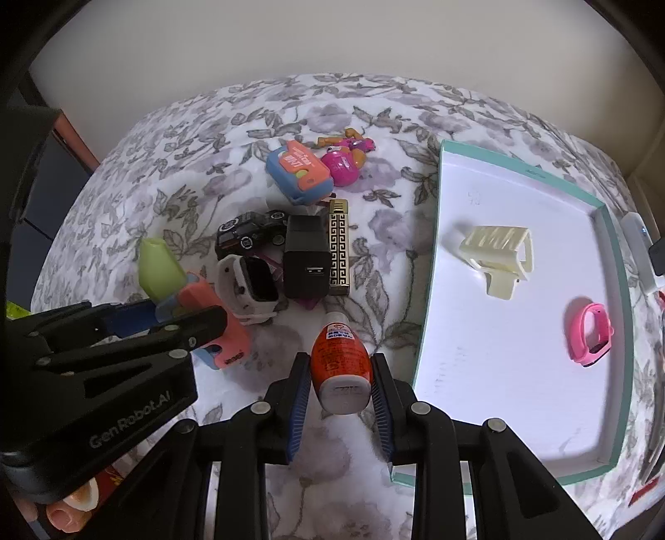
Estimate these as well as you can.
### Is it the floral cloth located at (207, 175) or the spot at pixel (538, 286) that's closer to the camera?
spot at pixel (538, 286)

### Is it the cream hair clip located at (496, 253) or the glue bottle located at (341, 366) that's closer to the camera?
glue bottle

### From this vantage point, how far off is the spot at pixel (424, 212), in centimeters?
21.4

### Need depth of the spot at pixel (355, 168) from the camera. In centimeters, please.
21.3

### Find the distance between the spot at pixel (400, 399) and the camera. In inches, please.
3.4

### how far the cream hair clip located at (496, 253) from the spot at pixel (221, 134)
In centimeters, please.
39.9

